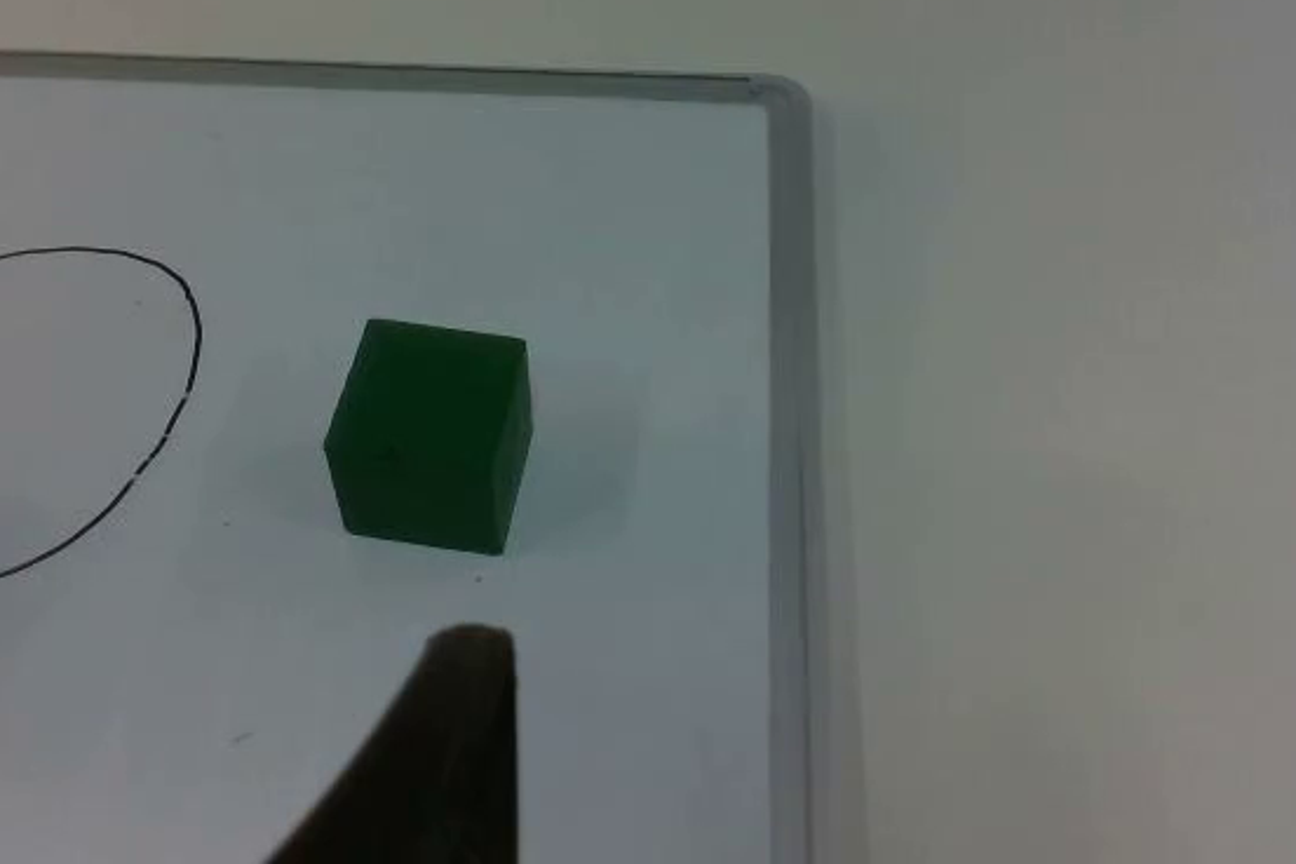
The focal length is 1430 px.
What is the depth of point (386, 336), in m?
0.42
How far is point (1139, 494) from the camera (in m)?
0.44
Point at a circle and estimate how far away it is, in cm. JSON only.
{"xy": [12, 414], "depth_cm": 47.4}
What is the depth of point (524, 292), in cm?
50.3
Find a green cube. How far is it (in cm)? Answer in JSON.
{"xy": [430, 433], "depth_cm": 39.9}
